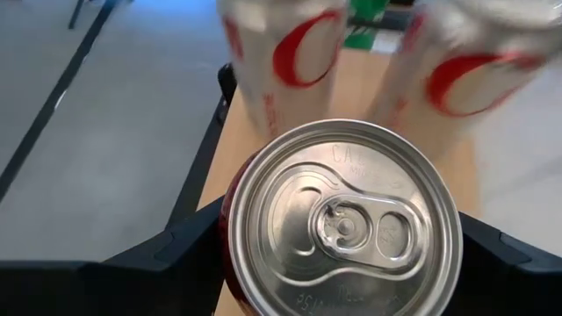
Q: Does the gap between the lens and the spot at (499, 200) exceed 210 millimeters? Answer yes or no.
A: Yes
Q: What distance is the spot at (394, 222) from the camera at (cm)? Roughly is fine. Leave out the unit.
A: 6
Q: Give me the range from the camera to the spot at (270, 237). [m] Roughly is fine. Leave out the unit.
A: 0.06
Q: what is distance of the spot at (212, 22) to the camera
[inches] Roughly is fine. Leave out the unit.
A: 63
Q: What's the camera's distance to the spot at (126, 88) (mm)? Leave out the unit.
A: 1443
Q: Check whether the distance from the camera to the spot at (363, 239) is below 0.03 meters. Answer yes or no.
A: No
